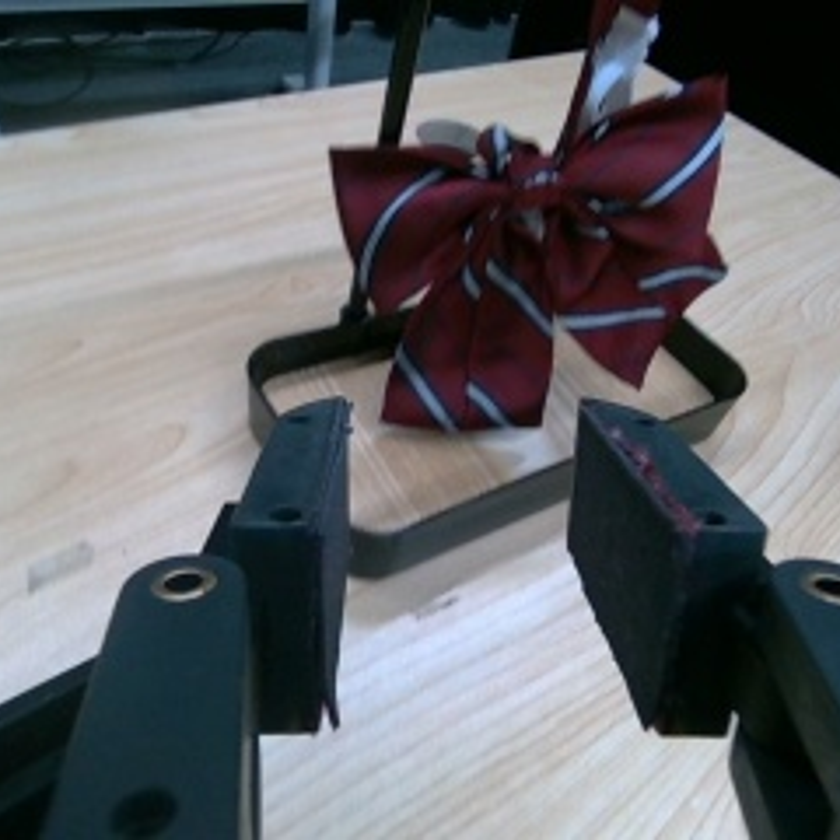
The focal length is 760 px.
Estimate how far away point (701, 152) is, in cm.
24.4
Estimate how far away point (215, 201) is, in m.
0.402
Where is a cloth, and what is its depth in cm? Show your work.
Position in the image: (530, 243)
Edges: (356, 259), (715, 181)
Apparent size = sqrt((715 - 356)^2 + (259 - 181)^2) = 367 px
Actual size: about 12.1 cm
Distance from the camera = focal length * actual size / apparent size = 760 * 12.1 / 367 = 25.1 cm
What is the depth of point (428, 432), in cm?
30.1
